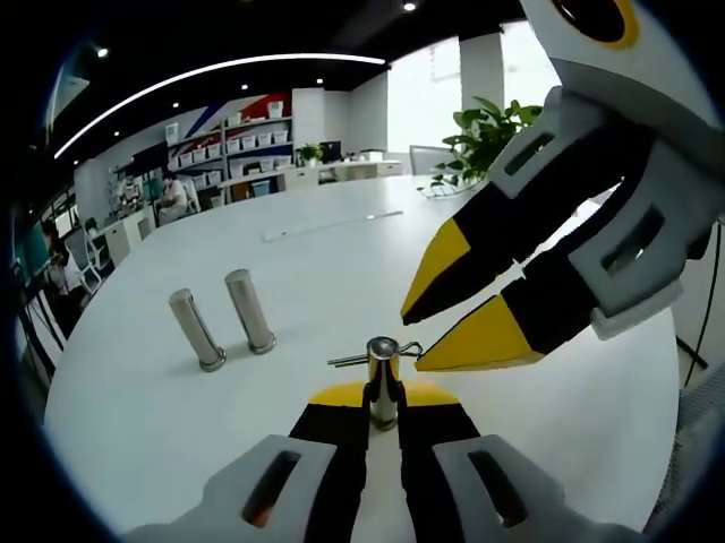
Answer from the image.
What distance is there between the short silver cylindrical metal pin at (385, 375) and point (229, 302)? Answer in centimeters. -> about 21.2 cm
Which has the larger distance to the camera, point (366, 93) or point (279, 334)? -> point (366, 93)
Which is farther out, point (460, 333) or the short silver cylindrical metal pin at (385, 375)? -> the short silver cylindrical metal pin at (385, 375)
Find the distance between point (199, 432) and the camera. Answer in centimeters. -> about 9.7 cm
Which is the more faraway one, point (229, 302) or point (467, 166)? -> point (467, 166)
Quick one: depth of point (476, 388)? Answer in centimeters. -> about 13.7 cm
